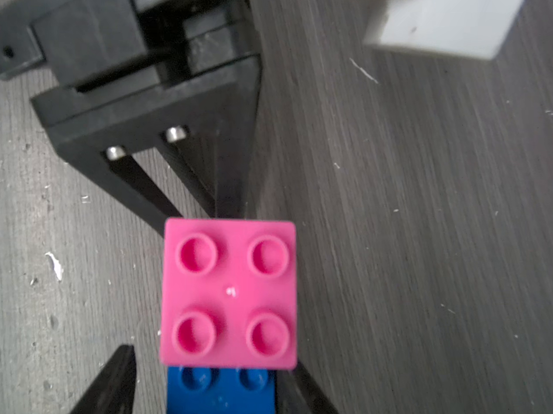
Give me the range from the camera to the pink brick located at [229, 290]. (Unit: mm)
Answer:
The pink brick located at [229, 290] is at a depth of 69 mm.
Give me the range from the camera to pixel [273, 247]. (Unit: mm)
Answer:
Pixel [273, 247] is at a depth of 72 mm.
Give me the range from the camera to pixel [351, 184]. (Unit: mm)
Answer:
Pixel [351, 184] is at a depth of 186 mm.
Give me the range from the camera to pixel [232, 29]. (Unit: mm)
Answer:
Pixel [232, 29] is at a depth of 76 mm.
Give me the range from the camera to pixel [460, 322]. (Unit: mm)
Answer:
Pixel [460, 322] is at a depth of 194 mm.
Give me the range from the camera to pixel [194, 54]. (Unit: mm)
Answer:
Pixel [194, 54] is at a depth of 74 mm.
how far is it the pink brick located at [229, 290] to pixel [351, 184]
(Unit: mm)
Answer:
The segment joining the pink brick located at [229, 290] and pixel [351, 184] has a length of 132 mm.
Depth estimate for pixel [293, 408], please. (Unit: mm)
Answer:
The z-distance from the camera to pixel [293, 408] is 77 mm.
